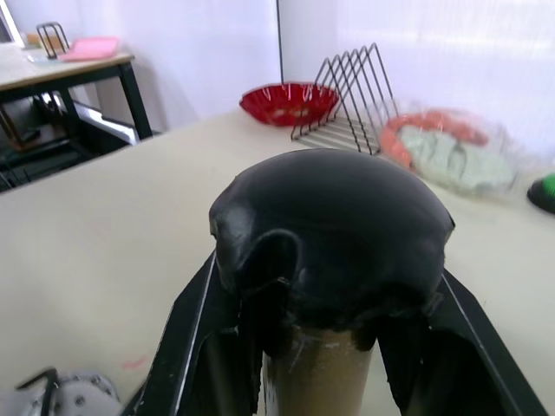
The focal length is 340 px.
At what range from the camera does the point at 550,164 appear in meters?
0.560

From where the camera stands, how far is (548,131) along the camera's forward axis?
0.612 m

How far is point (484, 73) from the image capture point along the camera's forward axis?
0.643 m

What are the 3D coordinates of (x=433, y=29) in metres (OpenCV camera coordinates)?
(0.314, -0.350, 0.672)

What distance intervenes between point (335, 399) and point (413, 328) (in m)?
0.031

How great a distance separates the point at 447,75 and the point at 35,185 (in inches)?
33.37

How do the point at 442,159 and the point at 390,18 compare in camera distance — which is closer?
the point at 442,159

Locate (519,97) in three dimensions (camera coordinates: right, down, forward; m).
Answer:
(0.451, -0.199, 0.620)

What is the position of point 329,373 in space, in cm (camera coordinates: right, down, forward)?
(1.2, 3.6, 7.2)

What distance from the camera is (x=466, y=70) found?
66.0 centimetres

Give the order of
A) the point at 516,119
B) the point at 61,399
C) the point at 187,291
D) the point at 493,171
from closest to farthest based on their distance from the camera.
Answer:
the point at 187,291, the point at 61,399, the point at 493,171, the point at 516,119

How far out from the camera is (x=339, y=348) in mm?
67

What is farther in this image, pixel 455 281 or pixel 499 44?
pixel 499 44

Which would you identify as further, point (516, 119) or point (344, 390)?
point (516, 119)

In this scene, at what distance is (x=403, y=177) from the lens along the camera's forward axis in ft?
0.225

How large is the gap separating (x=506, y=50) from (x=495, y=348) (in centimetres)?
72.9

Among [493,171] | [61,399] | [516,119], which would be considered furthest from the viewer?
[516,119]

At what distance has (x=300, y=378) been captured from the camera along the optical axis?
0.075m

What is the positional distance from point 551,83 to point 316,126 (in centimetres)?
42.2

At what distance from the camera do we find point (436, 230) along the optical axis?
6.4 cm

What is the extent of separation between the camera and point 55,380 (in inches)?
8.84

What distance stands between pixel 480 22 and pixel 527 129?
21.6cm
